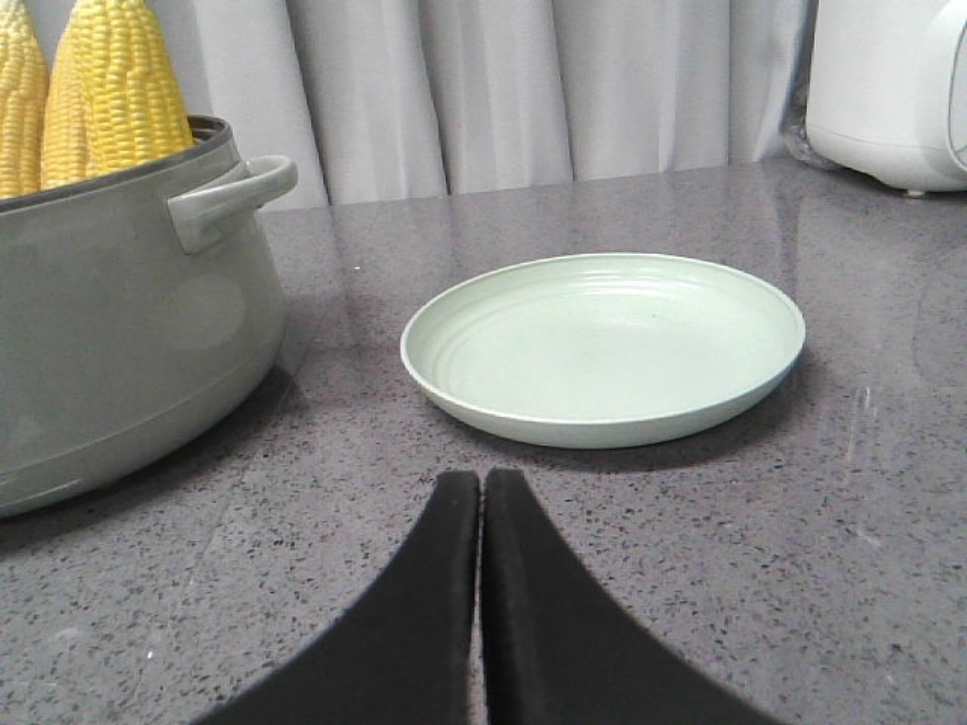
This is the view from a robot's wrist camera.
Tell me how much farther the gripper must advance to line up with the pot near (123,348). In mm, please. 181
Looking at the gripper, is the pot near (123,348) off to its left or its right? left
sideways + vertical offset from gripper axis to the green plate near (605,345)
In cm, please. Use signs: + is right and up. [6.9, -7.7]
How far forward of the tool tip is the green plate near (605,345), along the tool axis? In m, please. 0.274
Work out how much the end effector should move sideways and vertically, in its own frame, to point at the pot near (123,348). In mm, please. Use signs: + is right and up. [-142, -40]
